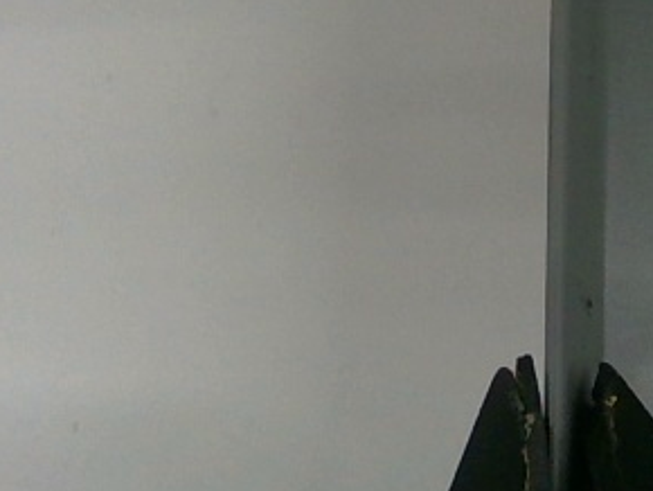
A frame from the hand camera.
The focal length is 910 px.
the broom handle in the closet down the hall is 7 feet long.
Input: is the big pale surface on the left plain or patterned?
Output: plain, with a few faint specks
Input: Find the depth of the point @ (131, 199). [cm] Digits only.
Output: 27.2
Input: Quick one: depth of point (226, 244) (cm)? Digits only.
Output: 26.5
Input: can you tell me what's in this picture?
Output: a close view of a plain light grey surface with a vertical grey edge on the right, and two dark, worn gripper fingertips at the bottom right.
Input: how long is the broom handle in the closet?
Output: 7 feet
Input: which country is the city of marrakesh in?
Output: morocco
